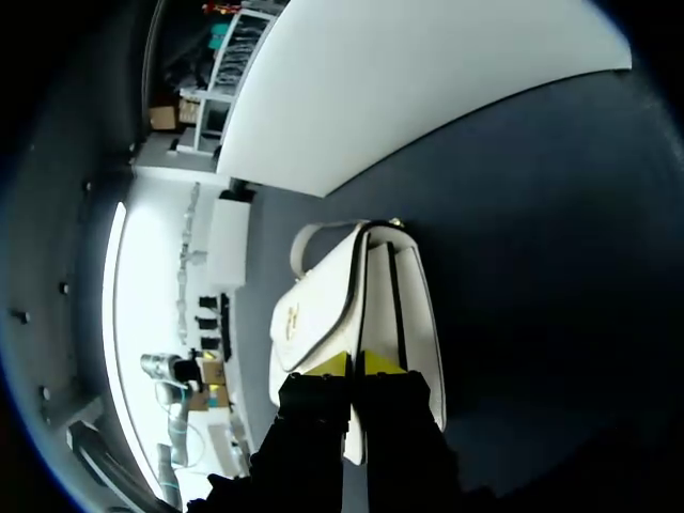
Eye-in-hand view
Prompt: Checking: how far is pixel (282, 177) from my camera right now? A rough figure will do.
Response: approximately 23 centimeters

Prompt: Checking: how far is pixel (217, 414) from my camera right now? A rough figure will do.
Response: approximately 224 centimeters

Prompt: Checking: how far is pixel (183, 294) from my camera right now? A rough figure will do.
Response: approximately 181 centimeters

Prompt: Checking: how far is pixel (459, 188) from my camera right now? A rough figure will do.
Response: approximately 14 centimeters

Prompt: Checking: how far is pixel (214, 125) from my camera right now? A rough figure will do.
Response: approximately 263 centimeters

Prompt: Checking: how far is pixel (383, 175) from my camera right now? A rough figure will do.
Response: approximately 20 centimeters

